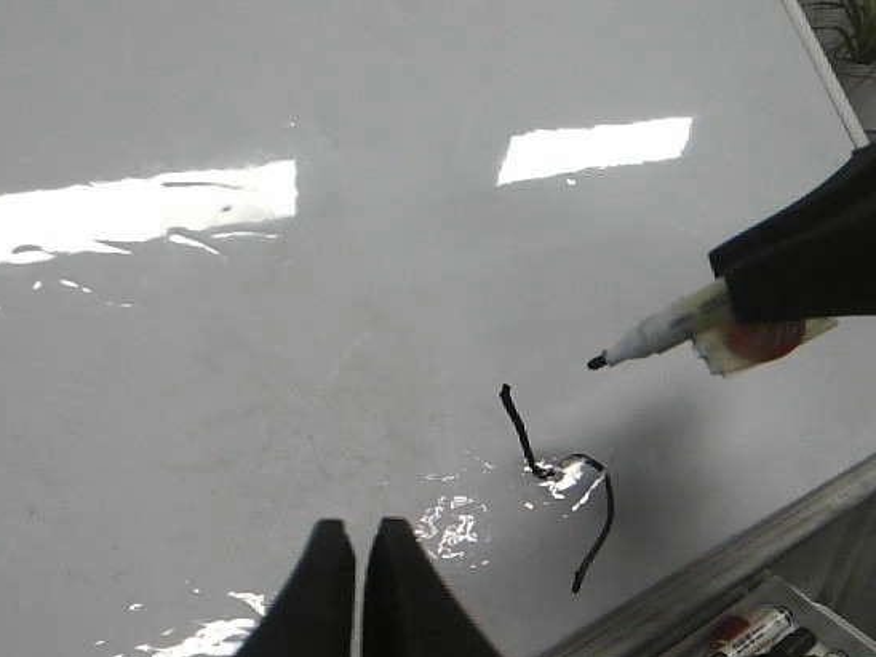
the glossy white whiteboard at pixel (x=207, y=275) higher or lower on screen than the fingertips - higher
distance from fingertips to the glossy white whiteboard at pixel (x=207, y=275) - 19.7 centimeters
